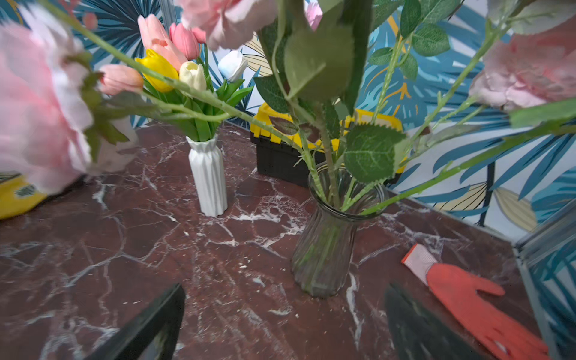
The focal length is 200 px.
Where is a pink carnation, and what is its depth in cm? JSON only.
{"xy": [229, 19], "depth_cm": 10.5}
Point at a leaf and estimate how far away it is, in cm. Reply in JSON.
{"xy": [430, 43], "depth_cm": 24.4}
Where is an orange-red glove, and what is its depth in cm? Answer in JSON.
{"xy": [513, 344], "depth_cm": 32.2}
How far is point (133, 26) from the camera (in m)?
0.663
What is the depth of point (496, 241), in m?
0.489
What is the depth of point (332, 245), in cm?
27.8
